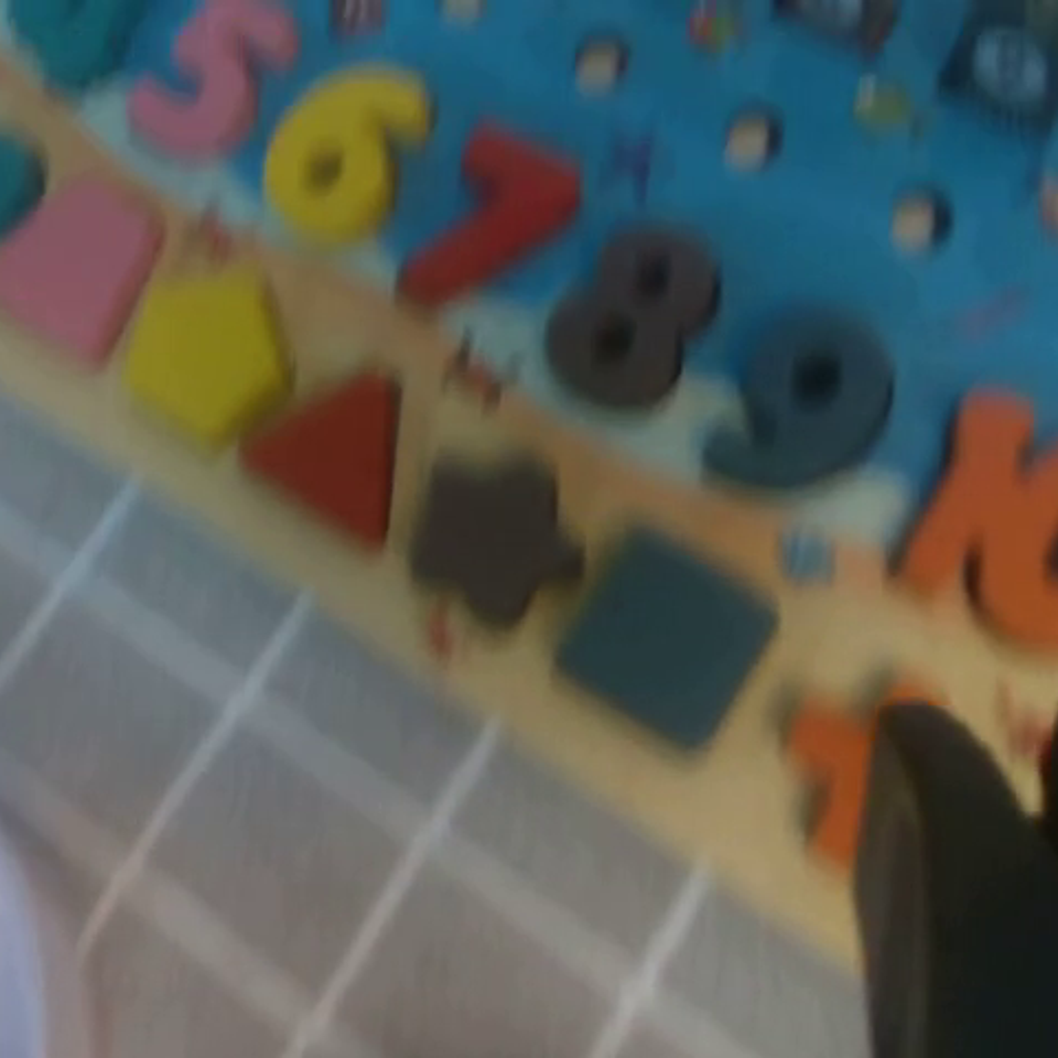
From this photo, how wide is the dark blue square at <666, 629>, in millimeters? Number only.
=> 36
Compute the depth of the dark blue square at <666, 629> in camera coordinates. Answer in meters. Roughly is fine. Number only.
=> 0.26
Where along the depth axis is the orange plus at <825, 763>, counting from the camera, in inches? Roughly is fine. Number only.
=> 10
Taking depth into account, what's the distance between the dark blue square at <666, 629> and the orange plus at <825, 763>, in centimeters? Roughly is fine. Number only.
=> 4
